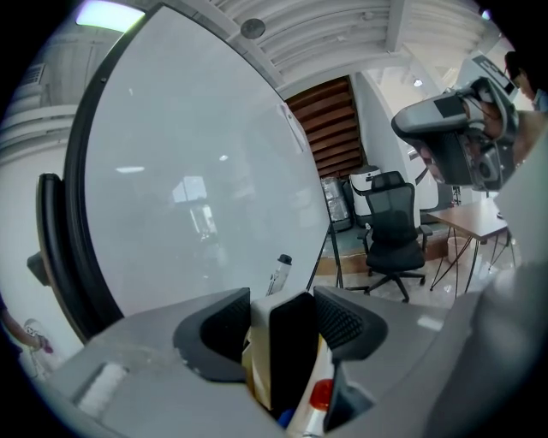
**Question:** Can you tell if the spot at (290, 278) is closer to the camera than the spot at (227, 144)?
**Answer:** No

**Question:** What is the distance between the camera and the spot at (206, 285), in cm?
**Answer:** 11.9 centimeters

**Question:** Compare the spot at (178, 284) with the spot at (234, 185): which one is closer to the camera?
**Answer:** The spot at (178, 284)

**Question:** Which sits in front relative to the camera, the spot at (380, 171) or the spot at (366, 274)?
**Answer:** The spot at (366, 274)

**Question:** How long would a straight line from the spot at (227, 144) to the spot at (234, 185) be, in cm?
**Answer:** 7.3 centimeters

